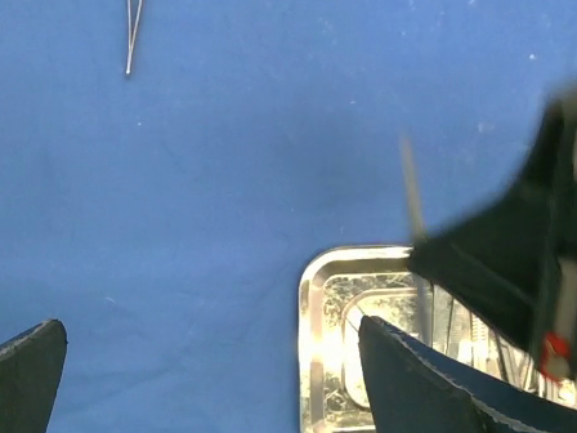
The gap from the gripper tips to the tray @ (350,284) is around 0.25 metres.
